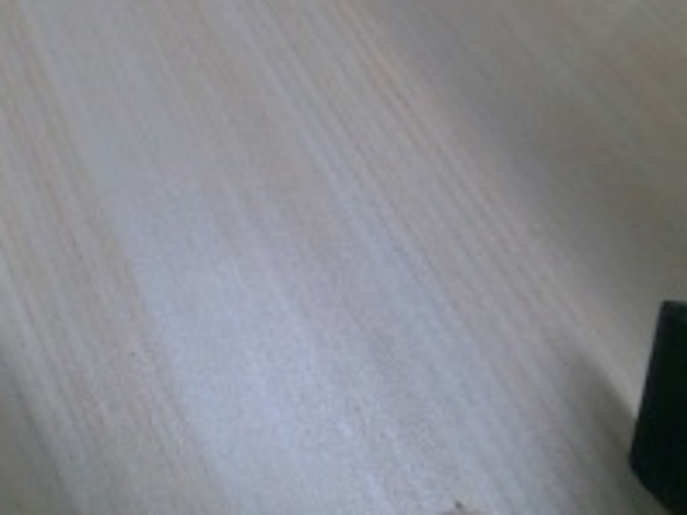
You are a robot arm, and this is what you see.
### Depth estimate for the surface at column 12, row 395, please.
0.094m

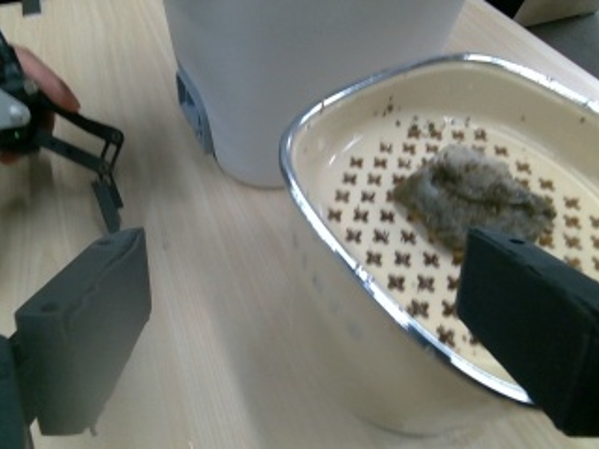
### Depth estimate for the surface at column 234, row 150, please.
0.285m

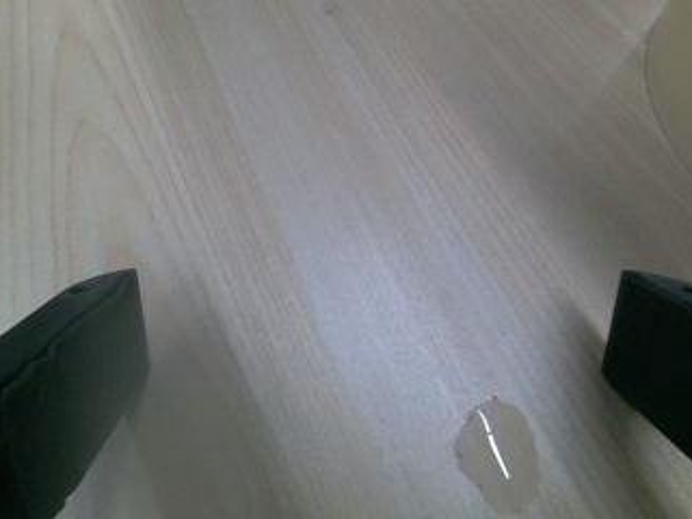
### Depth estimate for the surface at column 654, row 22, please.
0.148m

